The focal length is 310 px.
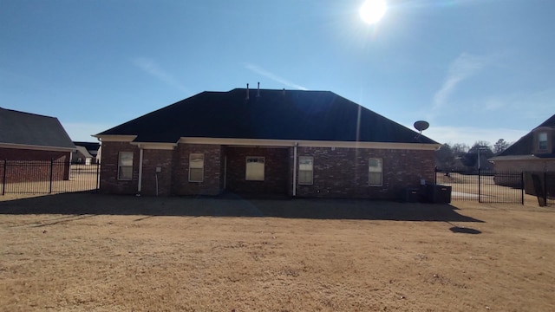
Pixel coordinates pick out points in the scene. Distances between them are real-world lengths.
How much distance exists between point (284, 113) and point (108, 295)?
16.5 meters

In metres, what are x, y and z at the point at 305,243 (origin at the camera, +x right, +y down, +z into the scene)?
(0.68, 2.12, 7.55)

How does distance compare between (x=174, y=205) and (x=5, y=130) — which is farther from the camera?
(x=5, y=130)

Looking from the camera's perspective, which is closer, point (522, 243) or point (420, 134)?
point (522, 243)

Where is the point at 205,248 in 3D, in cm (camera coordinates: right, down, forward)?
(-159, 203, 682)

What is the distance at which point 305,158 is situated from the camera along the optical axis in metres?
17.4

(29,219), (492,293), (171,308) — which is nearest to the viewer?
(171,308)

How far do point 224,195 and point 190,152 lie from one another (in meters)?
3.05

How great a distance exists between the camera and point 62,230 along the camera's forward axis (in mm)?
8391

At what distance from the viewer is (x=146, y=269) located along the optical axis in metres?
5.34

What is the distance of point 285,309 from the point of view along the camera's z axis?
4035 millimetres

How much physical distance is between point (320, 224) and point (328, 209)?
3.27m

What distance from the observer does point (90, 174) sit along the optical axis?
3747 centimetres

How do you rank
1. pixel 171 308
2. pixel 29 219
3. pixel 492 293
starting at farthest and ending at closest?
pixel 29 219 → pixel 492 293 → pixel 171 308

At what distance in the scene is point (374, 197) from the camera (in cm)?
1736

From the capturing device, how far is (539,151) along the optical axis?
2741 cm

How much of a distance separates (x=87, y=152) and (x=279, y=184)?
73.6 m

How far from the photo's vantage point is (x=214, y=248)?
6848mm

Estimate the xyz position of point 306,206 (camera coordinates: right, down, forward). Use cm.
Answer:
(131, 230, 1406)

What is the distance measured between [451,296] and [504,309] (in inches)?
24.9

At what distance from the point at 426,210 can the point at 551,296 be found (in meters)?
9.58

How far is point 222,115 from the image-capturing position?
19.4 metres

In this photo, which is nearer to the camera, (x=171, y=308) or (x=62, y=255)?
(x=171, y=308)
